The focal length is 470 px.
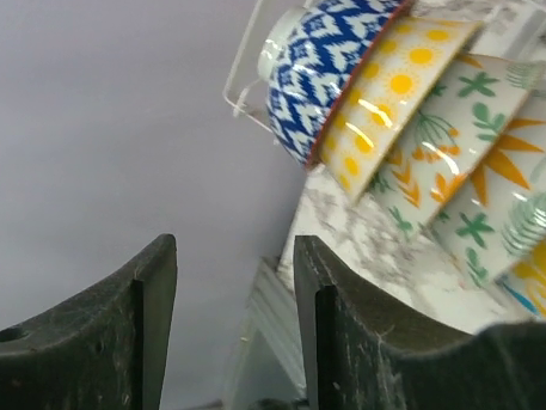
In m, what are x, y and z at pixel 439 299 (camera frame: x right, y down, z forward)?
(0.149, 0.084, 0.429)

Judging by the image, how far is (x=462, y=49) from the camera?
22.3 cm

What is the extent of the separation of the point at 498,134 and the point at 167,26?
40.1cm

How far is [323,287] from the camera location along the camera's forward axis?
3.93 inches

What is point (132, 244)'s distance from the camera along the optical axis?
0.598 meters

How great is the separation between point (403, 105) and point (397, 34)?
4.0 centimetres

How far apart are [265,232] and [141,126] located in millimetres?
241

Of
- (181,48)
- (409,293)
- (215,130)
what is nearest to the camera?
(409,293)

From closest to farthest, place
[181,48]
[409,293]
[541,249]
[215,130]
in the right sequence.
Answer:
1. [541,249]
2. [409,293]
3. [181,48]
4. [215,130]

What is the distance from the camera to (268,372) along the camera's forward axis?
68.4 centimetres

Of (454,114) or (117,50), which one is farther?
(117,50)

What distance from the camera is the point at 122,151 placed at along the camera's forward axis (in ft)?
1.772

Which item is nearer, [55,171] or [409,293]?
[409,293]

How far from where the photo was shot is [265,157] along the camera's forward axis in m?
0.625

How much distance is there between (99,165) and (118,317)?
0.488 metres

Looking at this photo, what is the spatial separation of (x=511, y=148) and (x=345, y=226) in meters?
0.341

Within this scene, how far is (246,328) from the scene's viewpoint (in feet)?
2.430

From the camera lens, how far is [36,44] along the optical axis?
45.6cm

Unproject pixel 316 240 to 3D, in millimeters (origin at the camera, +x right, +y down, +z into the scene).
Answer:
(12, 10, 136)

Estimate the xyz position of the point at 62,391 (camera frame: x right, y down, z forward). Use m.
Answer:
(-0.026, 0.023, 0.058)

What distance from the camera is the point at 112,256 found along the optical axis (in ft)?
1.946

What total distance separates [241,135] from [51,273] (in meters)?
0.289

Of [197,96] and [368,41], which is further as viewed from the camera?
[197,96]
